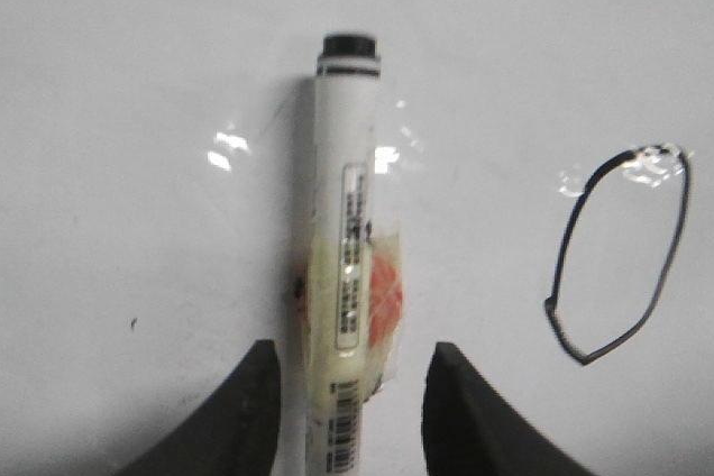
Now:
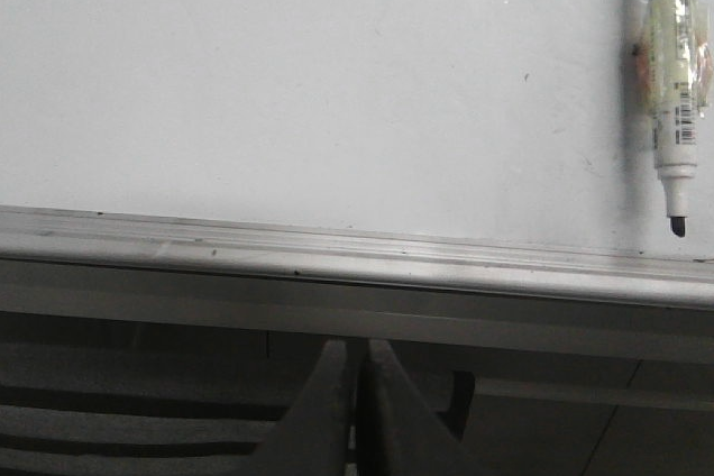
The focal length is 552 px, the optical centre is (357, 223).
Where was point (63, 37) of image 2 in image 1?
out of view
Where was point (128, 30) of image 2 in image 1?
out of view
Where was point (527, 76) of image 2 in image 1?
[134, 323]
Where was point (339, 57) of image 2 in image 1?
out of view
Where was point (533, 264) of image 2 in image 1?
out of view
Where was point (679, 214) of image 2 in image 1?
out of view
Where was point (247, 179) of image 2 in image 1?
out of view
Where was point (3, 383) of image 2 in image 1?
out of view
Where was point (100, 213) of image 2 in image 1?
out of view
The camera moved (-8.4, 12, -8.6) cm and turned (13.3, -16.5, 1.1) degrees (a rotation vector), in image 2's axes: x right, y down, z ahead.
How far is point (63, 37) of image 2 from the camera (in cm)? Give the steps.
Same point in image 1: out of view, so can't triangulate
Depth ≈ 23.0 cm
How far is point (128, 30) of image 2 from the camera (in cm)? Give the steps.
Same point in image 1: out of view, so can't triangulate
Depth ≈ 23.0 cm
